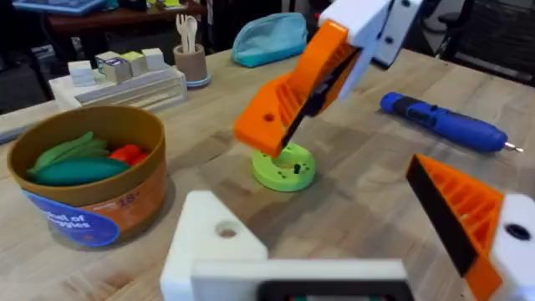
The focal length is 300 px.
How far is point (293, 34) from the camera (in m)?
0.754
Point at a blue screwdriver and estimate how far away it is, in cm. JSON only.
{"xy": [466, 130], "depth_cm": 48.8}
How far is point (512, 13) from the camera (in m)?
1.386
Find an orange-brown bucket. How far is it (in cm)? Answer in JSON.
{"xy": [101, 211], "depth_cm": 27.6}
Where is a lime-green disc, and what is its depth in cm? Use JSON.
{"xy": [285, 174], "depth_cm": 39.9}
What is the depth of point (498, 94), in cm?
68.4
